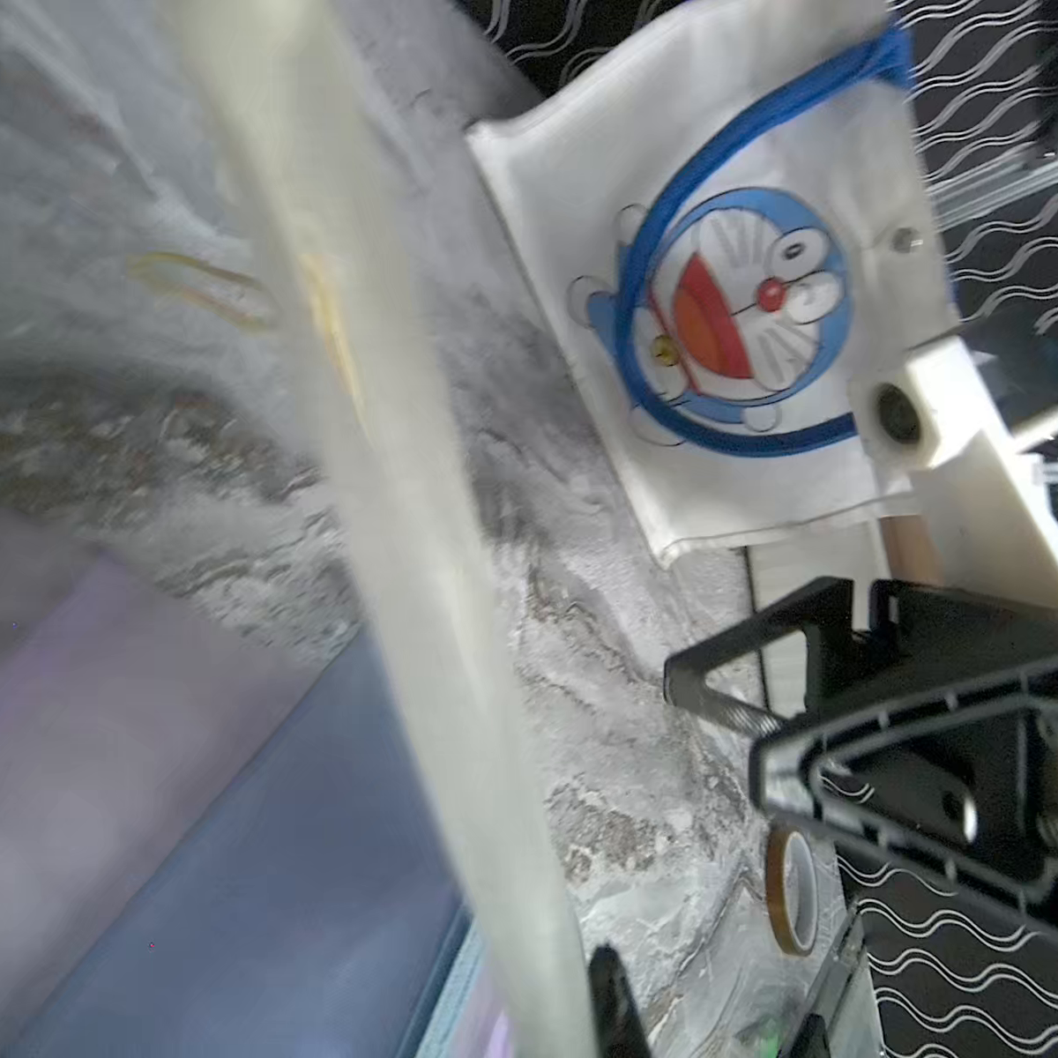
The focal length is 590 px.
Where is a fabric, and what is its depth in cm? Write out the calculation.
Location: (767, 314)
Endpoints: (546, 314), (929, 228)
Apparent span = sqrt((929 - 546)^2 + (314 - 228)^2) = 393 px
Actual span ≈ 20.1 cm
Depth = focal length * actual span / apparent span = 590 * 20.1 / 393 = 30.2 cm
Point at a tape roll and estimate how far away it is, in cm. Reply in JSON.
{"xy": [791, 868], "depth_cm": 45.2}
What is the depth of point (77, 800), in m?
0.158
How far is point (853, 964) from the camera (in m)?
0.585
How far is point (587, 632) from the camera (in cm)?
35.3
